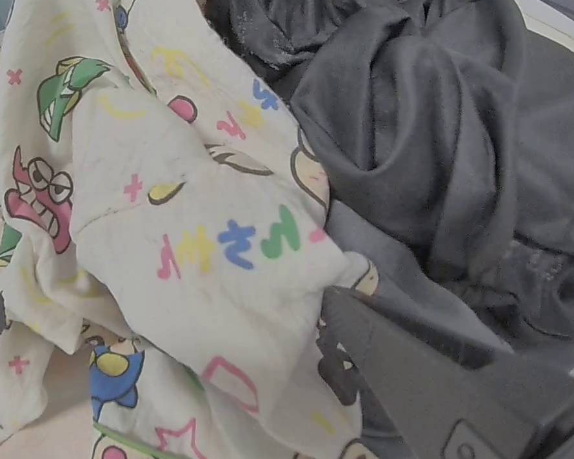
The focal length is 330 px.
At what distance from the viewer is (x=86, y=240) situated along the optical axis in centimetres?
9.8

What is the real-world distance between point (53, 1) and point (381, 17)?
5.39 inches

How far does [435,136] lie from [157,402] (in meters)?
0.14

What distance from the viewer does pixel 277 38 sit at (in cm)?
14.6

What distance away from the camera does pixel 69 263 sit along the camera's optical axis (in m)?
0.11

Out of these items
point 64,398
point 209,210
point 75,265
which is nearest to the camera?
point 209,210

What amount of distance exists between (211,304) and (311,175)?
5.1cm

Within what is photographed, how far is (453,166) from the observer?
0.10 m

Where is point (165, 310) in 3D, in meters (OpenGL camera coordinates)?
(-0.033, -0.025, -0.095)

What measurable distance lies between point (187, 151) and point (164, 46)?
0.04 meters

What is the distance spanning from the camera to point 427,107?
4.01 inches

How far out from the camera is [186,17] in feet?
0.33

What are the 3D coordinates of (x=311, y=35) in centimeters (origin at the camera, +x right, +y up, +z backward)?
(1.6, 8.2, -13.5)

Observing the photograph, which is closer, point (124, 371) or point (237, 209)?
point (237, 209)

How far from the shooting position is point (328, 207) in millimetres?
119

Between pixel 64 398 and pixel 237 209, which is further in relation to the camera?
pixel 64 398

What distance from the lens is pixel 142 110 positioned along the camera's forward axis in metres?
0.10

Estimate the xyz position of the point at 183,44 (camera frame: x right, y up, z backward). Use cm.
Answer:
(-3.4, 6.5, -10.2)

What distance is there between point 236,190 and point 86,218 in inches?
2.01

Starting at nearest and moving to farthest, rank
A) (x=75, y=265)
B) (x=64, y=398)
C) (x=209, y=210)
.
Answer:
(x=209, y=210), (x=75, y=265), (x=64, y=398)

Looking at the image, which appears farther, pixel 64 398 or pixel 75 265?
pixel 64 398

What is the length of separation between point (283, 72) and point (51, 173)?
117 mm

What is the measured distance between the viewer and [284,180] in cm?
10.6
